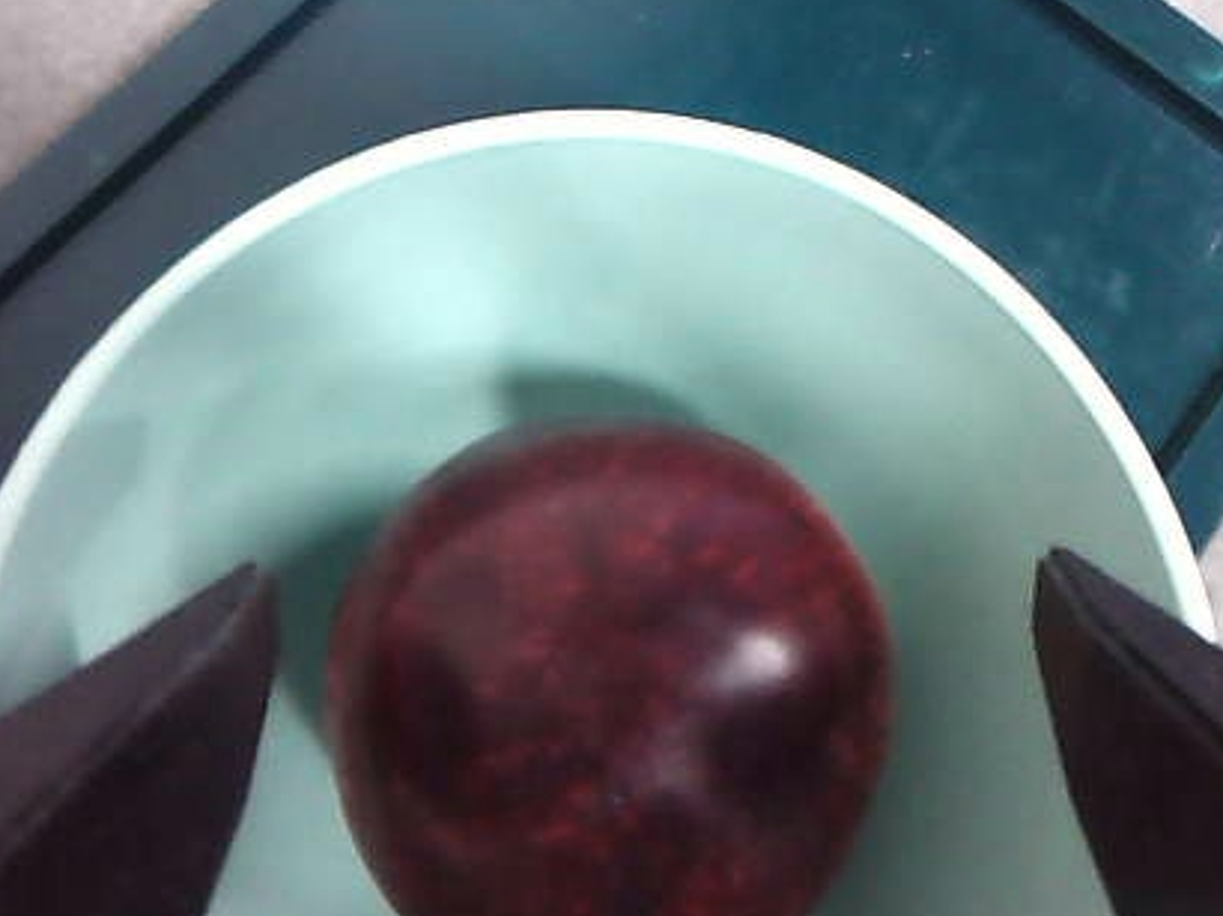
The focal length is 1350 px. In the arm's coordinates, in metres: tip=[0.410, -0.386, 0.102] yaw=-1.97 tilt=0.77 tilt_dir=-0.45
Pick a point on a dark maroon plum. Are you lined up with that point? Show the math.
Dark maroon plum: pixel (615, 687)
Spot straight below the gripper: (667, 613)
Error right in the picture ≈ -0.005 m
Error up in the picture ≈ -0.006 m
Picture right, in the arm's axes = (cos(yaw), sin(yaw)) = (cos(-1.97), sin(-1.97)) = (-0.389, -0.921)
Picture up, in the arm's axes = (-sin(yaw), cos(yaw)) = (0.921, -0.389)
Move = error right * picture right + error up * picture up = -0.005 * (-0.389, -0.921) + (-0.006) * (0.921, -0.389) = (-0.004, 0.007) m
Target = tip + move = (0.410, -0.386) + (-0.004, 0.007) = (0.406, -0.379) m
Length of the move = sqrt((-0.004)^2 + 0.007^2) = 0.008 m
Lined up (within 0.02 m)? 0.008 < 0.02, so yes
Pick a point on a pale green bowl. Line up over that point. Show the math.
Pale green bowl: pixel (583, 255)
Spot straight below the gripper: (667, 613)
Error right in the picture ≈ -0.009 m
Error up in the picture ≈ 0.048 m
Picture right, in the arm's axes = (cos(yaw), sin(yaw)) = (cos(-1.97), sin(-1.97)) = (-0.389, -0.921)
Picture up, in the arm's axes = (-sin(yaw), cos(yaw)) = (0.921, -0.389)
Move = error right * picture right + error up * picture up = -0.009 * (-0.389, -0.921) + 0.048 * (0.921, -0.389) = (0.048, -0.010) m
Target = tip + move = (0.410, -0.386) + (0.048, -0.010) = (0.458, -0.396) m
Length of the move = sqrt(0.048^2 + (-0.010)^2) = 0.049 m
Lined up already (within 0.02 m)? 0.049 >= 0.02, so no
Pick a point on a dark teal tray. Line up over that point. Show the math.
Dark teal tray: pixel (878, 1)
Spot straight below the gripper: (667, 613)
Error right in the picture ≈ 0.039 m
Error up in the picture ≈ 0.109 m
Picture right, in the arm's axes = (cos(yaw), sin(yaw)) = (cos(-1.97), sin(-1.97)) = (-0.389, -0.921)
Picture up, in the arm's axes = (-sin(yaw), cos(yaw)) = (0.921, -0.389)
Move = error right * picture right + error up * picture up = 0.039 * (-0.389, -0.921) + 0.109 * (0.921, -0.389) = (0.085, -0.078) m
Target = tip + move = (0.410, -0.386) + (0.085, -0.078) = (0.495, -0.464) m
Length of the move = sqrt(0.085^2 + (-0.078)^2) = 0.115 m
Lined up already (within 0.02 m)? 0.115 >= 0.02, so no
